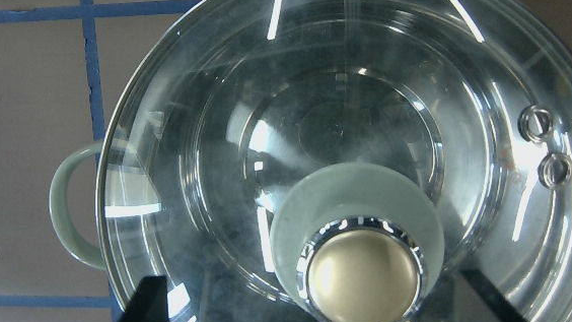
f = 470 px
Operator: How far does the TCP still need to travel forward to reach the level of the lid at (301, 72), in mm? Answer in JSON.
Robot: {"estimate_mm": 121}
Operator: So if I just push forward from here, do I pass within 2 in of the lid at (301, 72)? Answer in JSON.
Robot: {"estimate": false}
